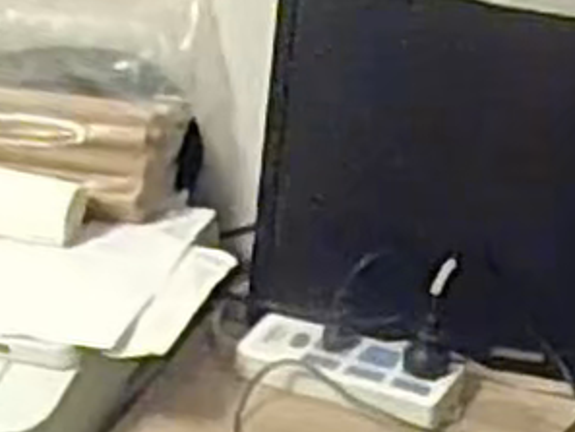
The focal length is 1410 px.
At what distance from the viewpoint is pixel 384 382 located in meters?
1.130

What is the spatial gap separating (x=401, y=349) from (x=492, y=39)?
0.265 meters

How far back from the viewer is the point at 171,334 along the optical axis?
1.097 meters

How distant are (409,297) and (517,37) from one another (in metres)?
0.230

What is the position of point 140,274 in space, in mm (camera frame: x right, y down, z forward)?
(-117, 46, 1144)

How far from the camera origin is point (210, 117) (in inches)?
49.84

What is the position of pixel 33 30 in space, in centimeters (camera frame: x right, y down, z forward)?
(-23.0, -16.9, 129.7)

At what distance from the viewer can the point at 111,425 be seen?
1115 mm

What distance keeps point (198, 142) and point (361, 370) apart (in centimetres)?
29.2

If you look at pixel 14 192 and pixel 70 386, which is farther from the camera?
pixel 14 192

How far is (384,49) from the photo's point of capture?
46.28 inches

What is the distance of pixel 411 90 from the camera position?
1176 millimetres

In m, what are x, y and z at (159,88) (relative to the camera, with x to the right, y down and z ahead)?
(-0.112, -0.113, 1.254)

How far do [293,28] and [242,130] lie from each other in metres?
0.118

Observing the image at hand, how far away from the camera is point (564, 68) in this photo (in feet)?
3.740

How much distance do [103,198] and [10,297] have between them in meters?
0.153

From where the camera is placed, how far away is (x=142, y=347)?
1.071m

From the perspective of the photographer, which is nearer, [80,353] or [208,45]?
[80,353]

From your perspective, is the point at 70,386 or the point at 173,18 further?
the point at 173,18

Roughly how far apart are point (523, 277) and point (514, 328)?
0.043 meters

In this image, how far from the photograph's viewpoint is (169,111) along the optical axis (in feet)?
4.078
